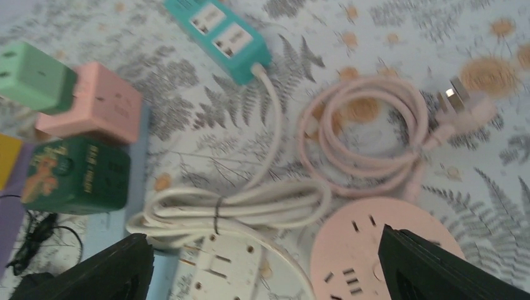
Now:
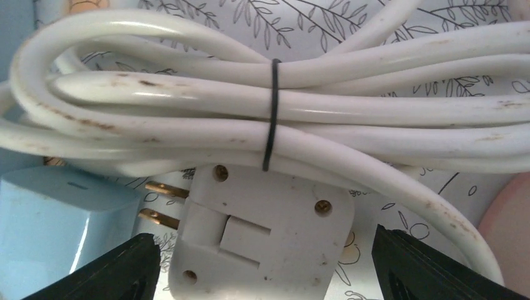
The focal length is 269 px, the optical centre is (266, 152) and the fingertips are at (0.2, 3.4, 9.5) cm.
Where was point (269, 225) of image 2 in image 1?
[230, 258]
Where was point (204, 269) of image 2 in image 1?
[204, 281]
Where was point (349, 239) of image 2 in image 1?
[264, 264]
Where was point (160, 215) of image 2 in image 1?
[187, 261]
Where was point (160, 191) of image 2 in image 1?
[188, 249]
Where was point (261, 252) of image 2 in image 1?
[227, 271]
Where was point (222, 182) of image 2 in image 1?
[213, 242]
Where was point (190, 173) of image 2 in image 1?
[200, 239]
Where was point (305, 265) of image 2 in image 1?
[244, 275]
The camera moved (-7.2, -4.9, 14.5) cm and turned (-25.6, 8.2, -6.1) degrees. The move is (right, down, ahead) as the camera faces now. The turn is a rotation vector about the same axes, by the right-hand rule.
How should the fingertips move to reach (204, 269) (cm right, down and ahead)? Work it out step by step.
In image 1: (204, 281)
Lens distortion: small
Without the rotation = (204, 281) rotated by (25.6, -8.2, 6.1) degrees = (163, 146)
Shift in y = 146 − 269 = -123 px
Pixels from centre = 146 − 152 = -6 px
Depth = (focal length × move down − pixels from centre × move ahead) / shift = (269 × (-4.9) − (-6) × 14.5) / (-123) = (-1318.1 − (-87)) / (-123) = -1231.1 / (-123) = 10.0 cm
Right of the camera = (x − centre x) × depth / focal length = (204 − 266) × 10.0 / 269 = -2.3 cm
Down from the camera = (y − centre y) × depth / focal length = (269 − 152) × 10.0 / 269 = 4.3 cm
Offset = (right, down, depth) − fingertips = (-2.3, 4.3, 10.0) − (0.2, 3.4, 9.5) = (-2.5, 0.9, 0.5) cm
Is that point where the fingertips would close? maybe
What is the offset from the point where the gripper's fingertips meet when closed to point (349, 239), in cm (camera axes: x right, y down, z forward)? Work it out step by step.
In image 1: (264, 264)
Lens distortion: small
Without the rotation = (264, 264) rotated by (25.6, -8.2, 6.1) degrees = (221, 136)
Shift in x = 221 − 349 = -128 px
Pixels from centre = 221 − 266 = -45 px
Depth = (focal length × move right − pixels from centre × move ahead) / shift = (269 × (-7.2) − (-45) × 14.5) / (-128) = (-1936.8 − (-652.5)) / (-128) = -1284.3 / (-128) = 10.0 cm
Right of the camera = (x − centre x) × depth / focal length = (349 − 266) × 10.0 / 269 = 3.1 cm
Down from the camera = (y − centre y) × depth / focal length = (239 − 152) × 10.0 / 269 = 3.2 cm
Offset = (right, down, depth) − fingertips = (3.1, 3.2, 10.0) − (0.2, 3.4, 9.5) = (2.9, -0.2, 0.5) cm
Is that point where the fingertips would close? maybe
